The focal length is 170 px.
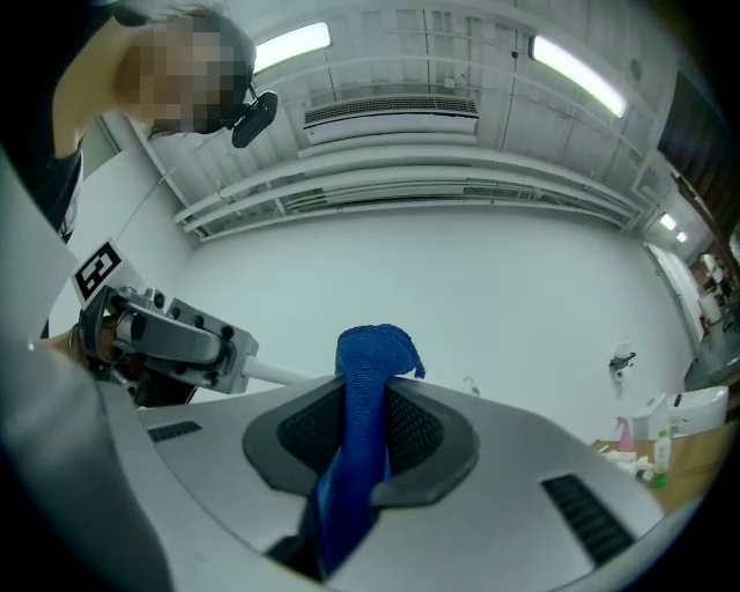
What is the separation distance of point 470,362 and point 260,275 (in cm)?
151.2

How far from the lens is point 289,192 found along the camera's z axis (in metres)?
1.31

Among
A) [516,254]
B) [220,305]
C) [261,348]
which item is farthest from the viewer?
[220,305]

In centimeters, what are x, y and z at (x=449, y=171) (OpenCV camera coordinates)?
(62.9, -91.6, 111.4)

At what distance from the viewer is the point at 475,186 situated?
50.18 inches

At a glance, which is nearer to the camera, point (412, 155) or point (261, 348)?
point (261, 348)

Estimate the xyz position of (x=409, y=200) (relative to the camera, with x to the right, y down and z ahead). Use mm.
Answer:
(371, -786, 1395)

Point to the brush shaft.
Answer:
(276, 374)

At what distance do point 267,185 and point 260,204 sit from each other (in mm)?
569

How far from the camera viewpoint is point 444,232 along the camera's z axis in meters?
1.24

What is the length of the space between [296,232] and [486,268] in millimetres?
1551

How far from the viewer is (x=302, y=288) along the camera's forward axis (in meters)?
1.12

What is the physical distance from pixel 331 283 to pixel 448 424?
3.587 feet

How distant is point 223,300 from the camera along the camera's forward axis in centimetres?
118.8

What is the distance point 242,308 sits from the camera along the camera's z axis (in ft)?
3.65

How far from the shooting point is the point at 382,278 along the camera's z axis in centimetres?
108.0

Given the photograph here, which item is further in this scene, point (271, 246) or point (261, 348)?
point (271, 246)

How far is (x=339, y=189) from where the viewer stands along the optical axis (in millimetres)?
1396
